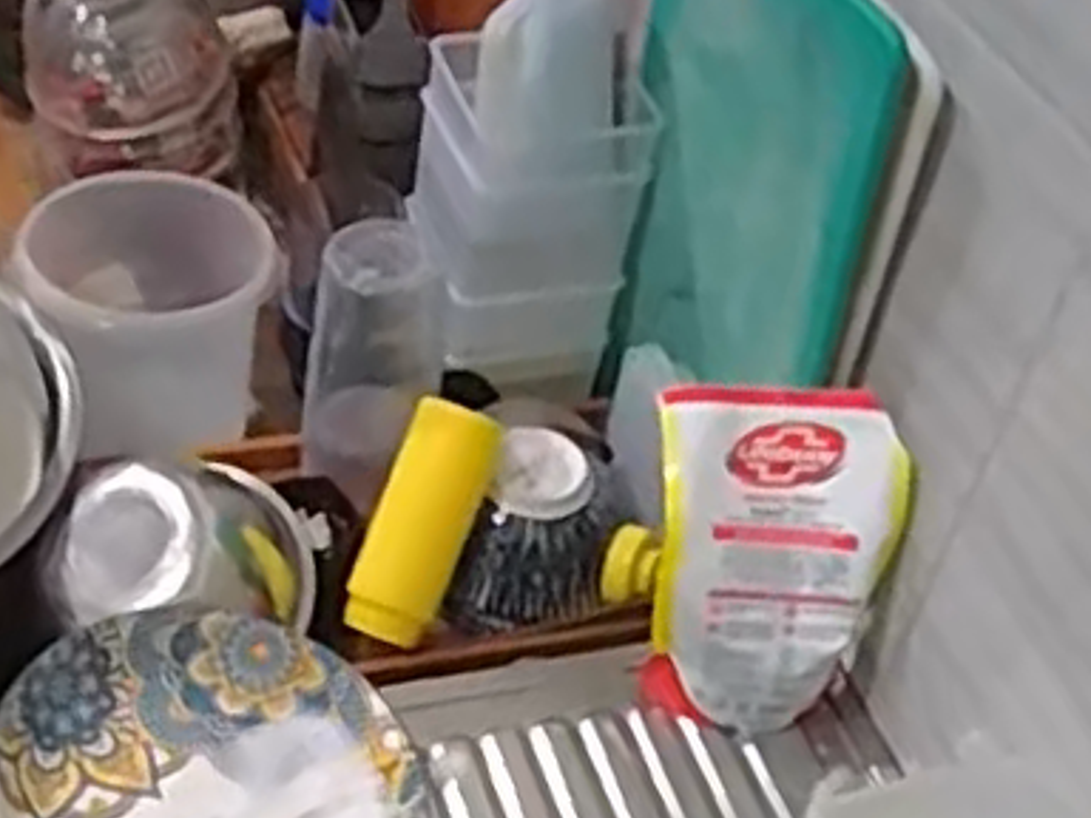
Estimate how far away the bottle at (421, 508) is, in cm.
102.7
